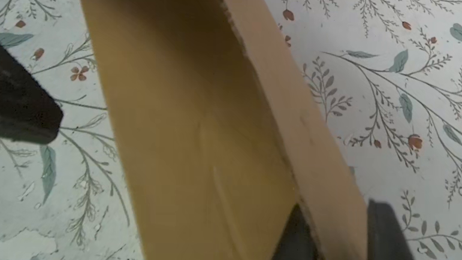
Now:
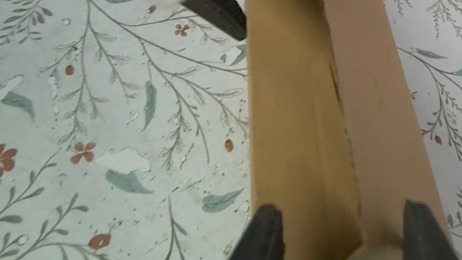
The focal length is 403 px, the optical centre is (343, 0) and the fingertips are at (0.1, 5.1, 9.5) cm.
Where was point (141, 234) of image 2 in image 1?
out of view
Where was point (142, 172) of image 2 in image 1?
[47, 254]
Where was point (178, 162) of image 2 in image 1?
[91, 232]
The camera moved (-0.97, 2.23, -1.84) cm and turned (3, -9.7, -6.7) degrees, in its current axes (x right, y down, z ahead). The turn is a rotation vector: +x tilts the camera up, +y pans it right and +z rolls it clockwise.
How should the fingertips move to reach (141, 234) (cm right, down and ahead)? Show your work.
Match in image 1: out of view, so can't triangulate
Depth by eye ≈ 24.0 cm
Right of the camera ≈ -12.0 cm
Down from the camera ≈ 13.0 cm
From the fingertips = (right, down, depth) - fingertips = (-12.0, 13.0, 24.0) - (0.1, 5.1, 9.5) = (-12.1, 7.9, 14.5) cm
Between the fingers? no
